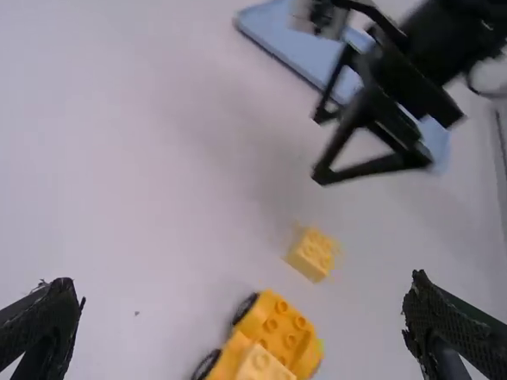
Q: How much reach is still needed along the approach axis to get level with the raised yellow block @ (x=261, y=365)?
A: around 5.5 cm
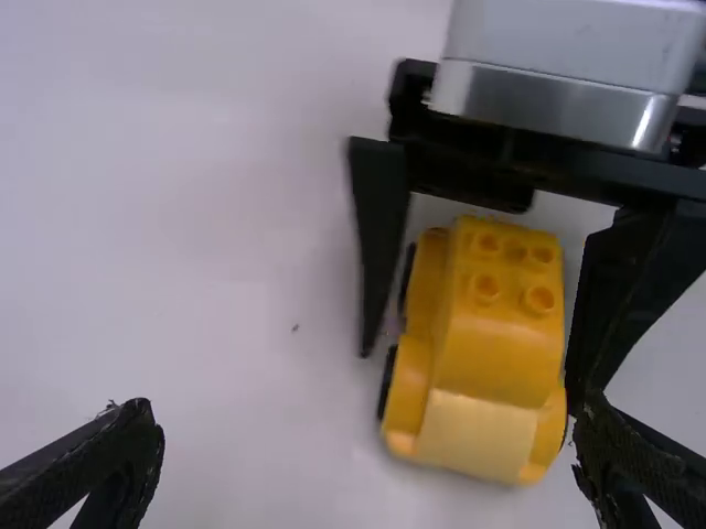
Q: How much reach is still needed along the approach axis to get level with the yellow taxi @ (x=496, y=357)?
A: around 2.6 cm
